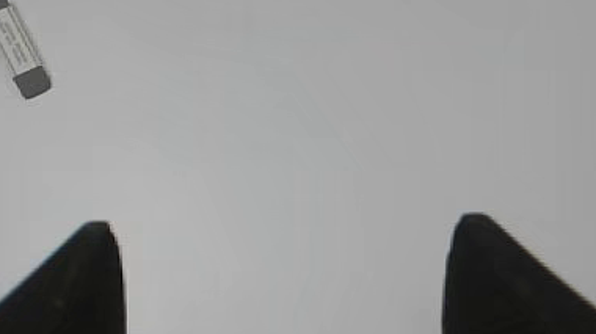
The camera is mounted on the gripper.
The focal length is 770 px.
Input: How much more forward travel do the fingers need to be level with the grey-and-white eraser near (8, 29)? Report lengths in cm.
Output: 29 cm
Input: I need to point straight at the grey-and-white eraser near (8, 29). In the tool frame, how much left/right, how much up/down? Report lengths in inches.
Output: Left 6 in / down 2 in
